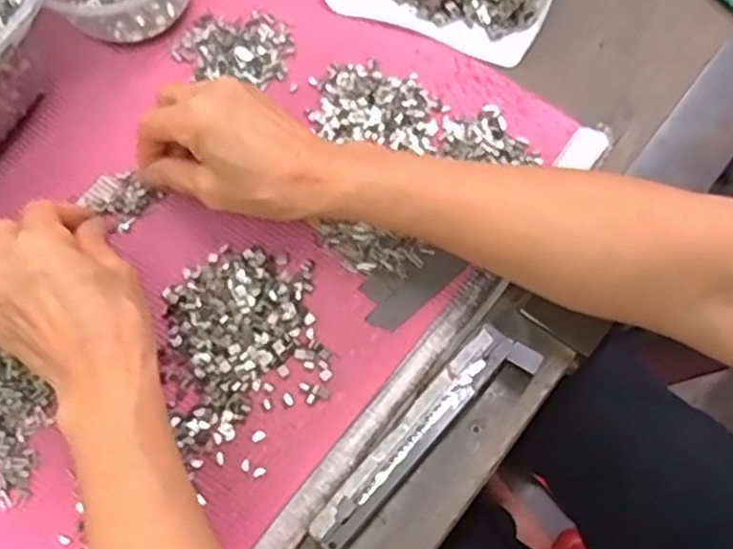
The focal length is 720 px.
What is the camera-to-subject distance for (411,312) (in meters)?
0.43

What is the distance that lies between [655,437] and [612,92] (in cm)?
25.5

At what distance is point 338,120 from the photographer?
47.1 cm

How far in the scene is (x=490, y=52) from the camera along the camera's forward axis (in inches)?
19.59

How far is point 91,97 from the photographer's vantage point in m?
0.49

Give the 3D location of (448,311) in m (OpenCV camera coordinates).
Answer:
(0.050, 0.023, 0.424)

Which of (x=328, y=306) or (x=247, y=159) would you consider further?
(x=328, y=306)

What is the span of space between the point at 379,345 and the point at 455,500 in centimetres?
9.9

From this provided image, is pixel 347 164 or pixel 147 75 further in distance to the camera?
pixel 147 75

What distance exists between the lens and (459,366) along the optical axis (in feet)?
1.28

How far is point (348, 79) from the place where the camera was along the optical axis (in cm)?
48.1

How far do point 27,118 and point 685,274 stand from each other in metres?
0.41

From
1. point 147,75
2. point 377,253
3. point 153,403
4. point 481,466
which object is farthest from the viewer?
point 147,75

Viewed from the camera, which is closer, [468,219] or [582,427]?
[468,219]

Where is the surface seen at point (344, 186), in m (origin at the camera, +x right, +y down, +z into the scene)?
(-0.010, -0.045, 0.383)

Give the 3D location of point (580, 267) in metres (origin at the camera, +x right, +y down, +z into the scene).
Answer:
(0.109, -0.003, 0.357)

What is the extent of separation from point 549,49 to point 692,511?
348mm

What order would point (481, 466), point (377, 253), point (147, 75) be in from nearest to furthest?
point (481, 466) → point (377, 253) → point (147, 75)

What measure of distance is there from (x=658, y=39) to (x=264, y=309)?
1.084ft

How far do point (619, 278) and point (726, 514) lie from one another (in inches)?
10.38

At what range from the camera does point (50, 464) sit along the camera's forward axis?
1.321 ft

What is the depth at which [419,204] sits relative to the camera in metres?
0.38

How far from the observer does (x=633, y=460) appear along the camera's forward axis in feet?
1.70
